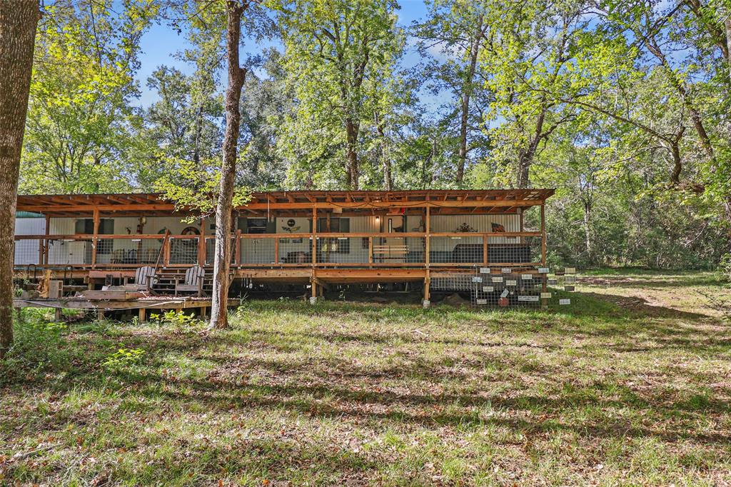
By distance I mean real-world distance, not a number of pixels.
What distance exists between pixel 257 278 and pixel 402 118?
1041 centimetres

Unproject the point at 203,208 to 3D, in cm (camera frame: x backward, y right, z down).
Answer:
(-907, -360, -78)

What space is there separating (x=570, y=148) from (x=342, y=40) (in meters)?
14.8

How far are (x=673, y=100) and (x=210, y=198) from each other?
10867 millimetres

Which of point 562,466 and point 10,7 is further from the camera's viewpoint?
point 10,7

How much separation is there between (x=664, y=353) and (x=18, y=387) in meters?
9.56

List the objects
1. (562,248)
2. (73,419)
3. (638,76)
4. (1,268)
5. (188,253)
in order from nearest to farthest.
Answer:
(73,419), (1,268), (638,76), (188,253), (562,248)

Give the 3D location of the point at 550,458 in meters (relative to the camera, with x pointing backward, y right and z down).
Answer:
(-3.59, 1.63, 1.89)

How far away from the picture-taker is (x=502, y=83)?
12.7 m

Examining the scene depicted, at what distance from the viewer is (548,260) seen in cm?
2156

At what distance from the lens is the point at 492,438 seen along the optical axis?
393 centimetres

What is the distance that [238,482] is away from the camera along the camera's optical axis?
121 inches

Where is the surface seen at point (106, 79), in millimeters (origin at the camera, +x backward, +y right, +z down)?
(-8891, -5619, -3557)

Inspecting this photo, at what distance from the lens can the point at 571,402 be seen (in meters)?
4.89

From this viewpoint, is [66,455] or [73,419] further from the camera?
[73,419]

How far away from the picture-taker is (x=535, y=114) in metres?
10.4

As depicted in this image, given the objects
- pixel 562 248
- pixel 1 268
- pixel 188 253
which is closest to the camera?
pixel 1 268

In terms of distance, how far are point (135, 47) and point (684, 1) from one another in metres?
11.4

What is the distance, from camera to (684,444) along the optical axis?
389 cm

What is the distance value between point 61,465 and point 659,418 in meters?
5.72

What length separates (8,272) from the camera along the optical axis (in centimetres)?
536

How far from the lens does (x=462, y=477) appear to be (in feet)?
10.7

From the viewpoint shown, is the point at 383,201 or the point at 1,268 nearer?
the point at 1,268
